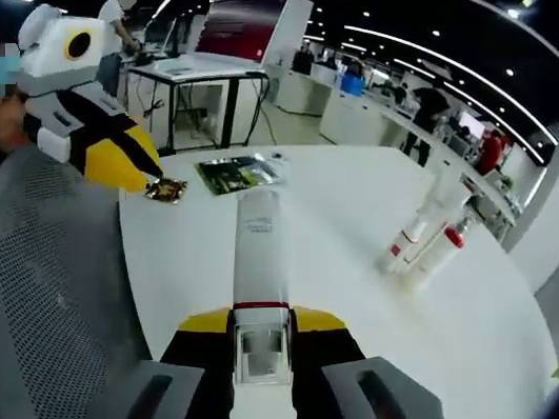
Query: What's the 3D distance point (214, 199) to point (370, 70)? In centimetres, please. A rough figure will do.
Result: I get 551 cm.
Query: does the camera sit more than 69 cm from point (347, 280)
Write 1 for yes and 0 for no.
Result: 0
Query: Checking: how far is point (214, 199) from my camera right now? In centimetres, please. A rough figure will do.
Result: Its depth is about 36 cm.
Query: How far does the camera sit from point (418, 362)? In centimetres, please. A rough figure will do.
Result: About 21 cm.
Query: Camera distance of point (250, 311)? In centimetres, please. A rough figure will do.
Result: Looks like 10 cm.
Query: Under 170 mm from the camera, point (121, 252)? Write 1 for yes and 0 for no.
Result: 0
